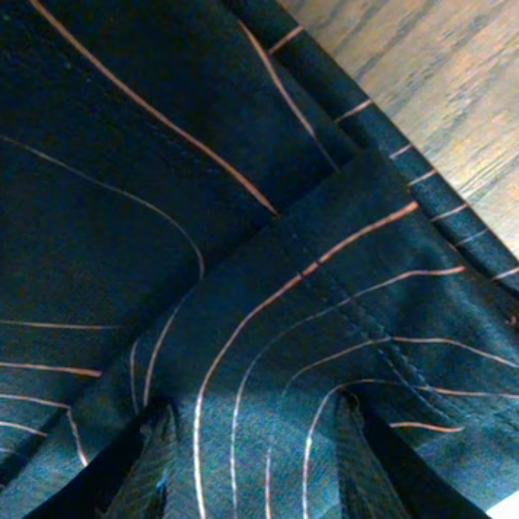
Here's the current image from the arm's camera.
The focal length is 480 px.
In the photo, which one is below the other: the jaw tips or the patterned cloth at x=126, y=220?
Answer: the jaw tips
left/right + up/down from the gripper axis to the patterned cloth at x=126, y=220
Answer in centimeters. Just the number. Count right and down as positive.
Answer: -2.3, -4.2
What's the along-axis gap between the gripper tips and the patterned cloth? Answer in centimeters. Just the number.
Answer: 0.9
